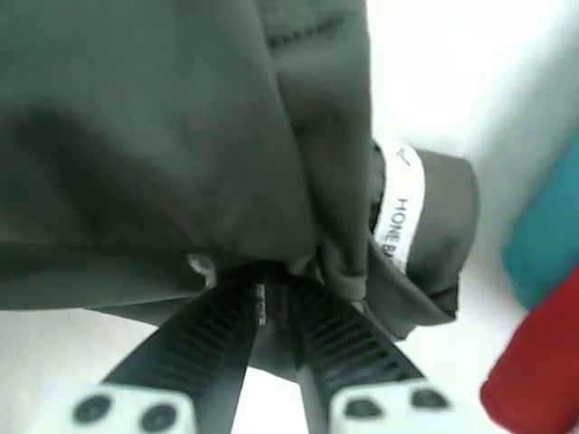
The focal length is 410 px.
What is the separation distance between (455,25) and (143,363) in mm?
99

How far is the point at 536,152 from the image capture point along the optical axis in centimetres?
10.2

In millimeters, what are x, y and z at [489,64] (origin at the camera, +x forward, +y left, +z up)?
(93, -44, 35)

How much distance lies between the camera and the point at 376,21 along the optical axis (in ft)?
0.30

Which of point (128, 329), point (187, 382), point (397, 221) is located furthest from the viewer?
point (128, 329)

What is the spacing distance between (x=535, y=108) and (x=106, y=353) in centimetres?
15.3

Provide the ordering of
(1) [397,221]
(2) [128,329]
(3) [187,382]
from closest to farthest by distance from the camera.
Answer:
1. (3) [187,382]
2. (1) [397,221]
3. (2) [128,329]

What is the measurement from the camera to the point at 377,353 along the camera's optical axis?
0.09m

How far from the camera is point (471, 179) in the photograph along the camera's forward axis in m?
0.10

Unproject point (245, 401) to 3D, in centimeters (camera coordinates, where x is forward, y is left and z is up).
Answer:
(15.3, 2.0, -6.9)

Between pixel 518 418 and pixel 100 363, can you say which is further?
pixel 100 363

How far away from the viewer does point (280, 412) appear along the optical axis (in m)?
0.15

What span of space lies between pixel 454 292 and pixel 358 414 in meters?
0.05

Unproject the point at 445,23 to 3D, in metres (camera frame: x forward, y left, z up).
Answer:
(0.090, -0.032, 0.043)

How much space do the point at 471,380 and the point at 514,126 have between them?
87mm

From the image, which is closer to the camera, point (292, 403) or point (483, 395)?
point (483, 395)

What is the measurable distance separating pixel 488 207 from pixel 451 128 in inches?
0.98

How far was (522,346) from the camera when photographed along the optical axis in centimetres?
8.6

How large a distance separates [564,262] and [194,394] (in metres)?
0.08

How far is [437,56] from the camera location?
3.67 inches

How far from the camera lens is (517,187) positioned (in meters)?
0.11

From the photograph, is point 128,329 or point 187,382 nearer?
point 187,382

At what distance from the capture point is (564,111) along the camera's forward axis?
0.320ft
